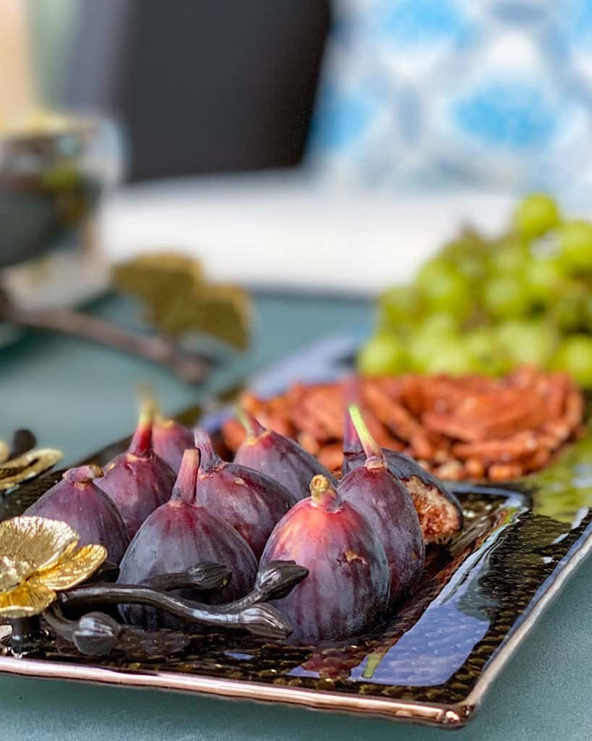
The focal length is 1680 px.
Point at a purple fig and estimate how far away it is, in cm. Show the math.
Position in the image: (386, 511)
Edge pixels: (350, 407), (411, 583)
Apparent size = √((411 − 350)² + (583 − 407)²) = 186 px
Physical size ≈ 6.0 cm
Distance = focal length × physical size ÷ apparent size = 1680 × 6.0 ÷ 186 = 54.2 cm
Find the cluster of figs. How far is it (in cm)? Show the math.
Position in the image: (259, 519)
Edge pixels: (40, 498), (458, 527)
Apparent size = √((458 − 40)² + (527 − 498)²) = 419 px
Physical size ≈ 13.3 cm
Distance = focal length × physical size ÷ apparent size = 1680 × 13.3 ÷ 419 = 53.3 cm
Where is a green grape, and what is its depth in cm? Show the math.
Position in the image: (446, 357)
Edge pixels: (414, 359), (474, 360)
Apparent size = √((474 − 414)² + (360 − 359)²) = 60 px
Physical size ≈ 3.2 cm
Distance = focal length × physical size ÷ apparent size = 1680 × 3.2 ÷ 60 = 89.6 cm
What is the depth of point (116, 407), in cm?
92.4
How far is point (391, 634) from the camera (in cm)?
51.7
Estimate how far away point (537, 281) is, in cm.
89.9
